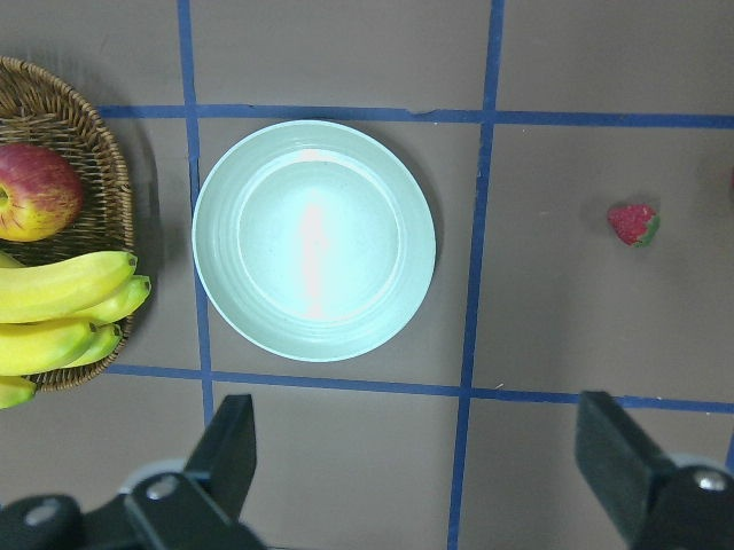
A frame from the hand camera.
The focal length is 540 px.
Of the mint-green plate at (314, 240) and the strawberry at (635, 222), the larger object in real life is the mint-green plate.
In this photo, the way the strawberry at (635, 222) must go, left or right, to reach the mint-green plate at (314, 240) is left.
